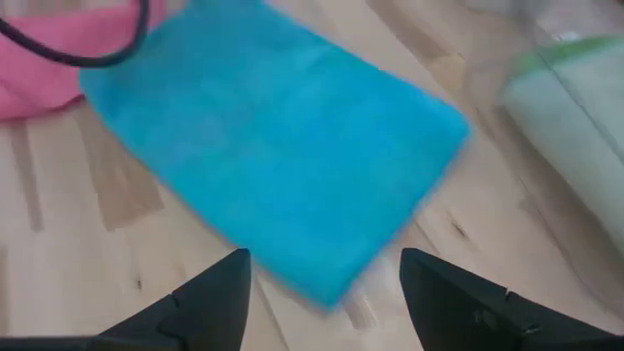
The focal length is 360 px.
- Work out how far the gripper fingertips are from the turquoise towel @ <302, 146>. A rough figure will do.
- 19 centimeters, roughly.
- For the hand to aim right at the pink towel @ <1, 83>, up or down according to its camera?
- In the picture, up.
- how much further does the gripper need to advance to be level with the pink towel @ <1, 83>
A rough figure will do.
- It's 24 centimeters.
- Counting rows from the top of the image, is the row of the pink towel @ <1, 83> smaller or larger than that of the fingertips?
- The row number is smaller for the pink towel @ <1, 83>.
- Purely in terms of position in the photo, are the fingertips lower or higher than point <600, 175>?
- In the photo, the fingertips appear lower than point <600, 175>.
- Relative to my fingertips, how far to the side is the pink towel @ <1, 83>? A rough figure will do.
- Looks like 28 centimeters to the left.
